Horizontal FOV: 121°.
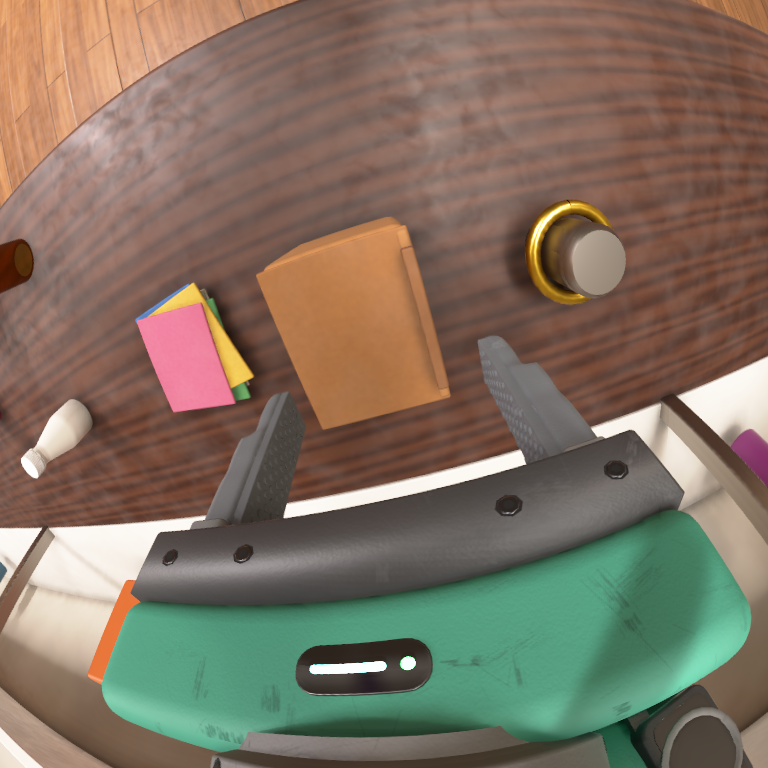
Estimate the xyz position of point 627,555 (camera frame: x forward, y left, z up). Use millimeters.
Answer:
(39, -34, -24)

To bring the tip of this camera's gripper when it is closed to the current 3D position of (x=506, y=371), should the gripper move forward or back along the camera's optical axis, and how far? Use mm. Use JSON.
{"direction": "back", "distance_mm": 36}

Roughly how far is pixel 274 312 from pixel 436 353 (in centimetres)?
11.0

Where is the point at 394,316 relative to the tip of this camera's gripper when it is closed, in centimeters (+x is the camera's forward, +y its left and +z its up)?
(7.9, -0.6, 4.4)

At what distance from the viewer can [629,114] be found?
247 mm

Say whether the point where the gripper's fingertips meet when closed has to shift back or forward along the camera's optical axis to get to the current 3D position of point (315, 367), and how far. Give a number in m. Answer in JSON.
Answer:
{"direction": "forward", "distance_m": 0.095}

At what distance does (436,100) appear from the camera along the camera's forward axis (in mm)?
257

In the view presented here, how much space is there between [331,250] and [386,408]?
0.389 feet

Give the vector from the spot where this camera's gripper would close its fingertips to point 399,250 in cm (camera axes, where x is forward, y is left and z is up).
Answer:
(5.8, -0.8, 8.2)

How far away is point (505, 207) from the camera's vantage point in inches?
12.10

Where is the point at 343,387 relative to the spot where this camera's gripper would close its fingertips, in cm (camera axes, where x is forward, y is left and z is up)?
(10.3, 3.0, -0.2)

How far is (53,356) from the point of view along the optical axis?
36.4 cm

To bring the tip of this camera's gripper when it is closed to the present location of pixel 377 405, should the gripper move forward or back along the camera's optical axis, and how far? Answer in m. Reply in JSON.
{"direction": "forward", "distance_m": 0.111}

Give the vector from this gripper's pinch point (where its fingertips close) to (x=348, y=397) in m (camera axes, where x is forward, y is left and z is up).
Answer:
(0.107, 0.027, -0.009)

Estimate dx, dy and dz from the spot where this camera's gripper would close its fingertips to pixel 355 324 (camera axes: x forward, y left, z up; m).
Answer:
(0.081, 0.020, 0.039)

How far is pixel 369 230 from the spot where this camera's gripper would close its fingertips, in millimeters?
116

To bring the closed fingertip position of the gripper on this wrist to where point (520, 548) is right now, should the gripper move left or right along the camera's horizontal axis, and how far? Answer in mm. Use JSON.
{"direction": "right", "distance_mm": 19}

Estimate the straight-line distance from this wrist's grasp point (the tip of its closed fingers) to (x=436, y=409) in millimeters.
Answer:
271

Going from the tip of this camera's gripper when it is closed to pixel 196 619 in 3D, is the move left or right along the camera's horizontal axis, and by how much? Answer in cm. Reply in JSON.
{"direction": "left", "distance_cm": 3.4}

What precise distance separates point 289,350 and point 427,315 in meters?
0.10
